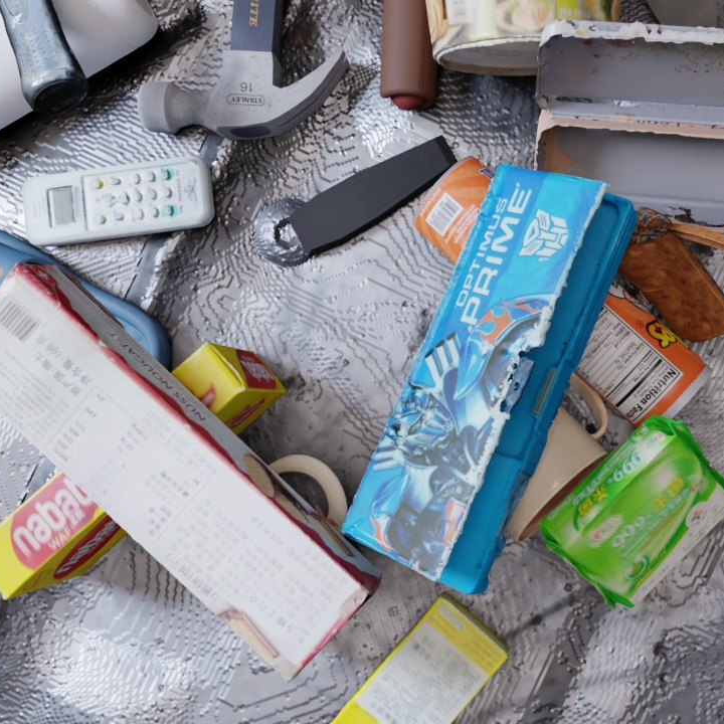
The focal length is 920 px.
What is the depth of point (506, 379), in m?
0.499
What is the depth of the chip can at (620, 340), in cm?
60.9
